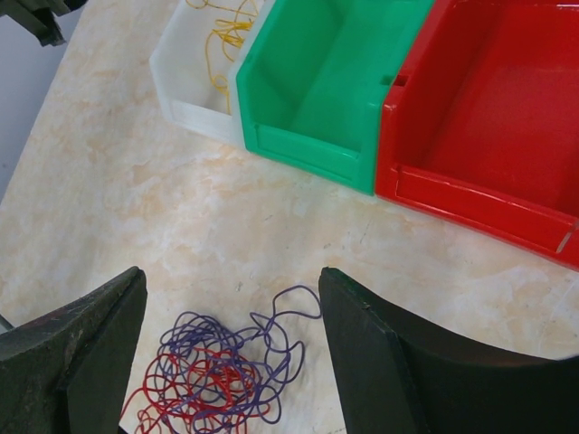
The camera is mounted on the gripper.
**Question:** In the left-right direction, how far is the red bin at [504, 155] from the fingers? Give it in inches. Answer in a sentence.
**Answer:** The lateral shift required before the jaws line up with the red bin at [504, 155] is 7 in right.

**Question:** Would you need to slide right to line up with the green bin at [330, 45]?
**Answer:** Yes.

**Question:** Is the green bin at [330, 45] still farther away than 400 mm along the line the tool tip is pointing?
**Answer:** No.

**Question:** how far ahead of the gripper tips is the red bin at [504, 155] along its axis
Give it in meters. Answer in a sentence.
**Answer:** The forward offset of the red bin at [504, 155] from the gripper's fingertips along the gripper's pointing direction is 0.11 m.

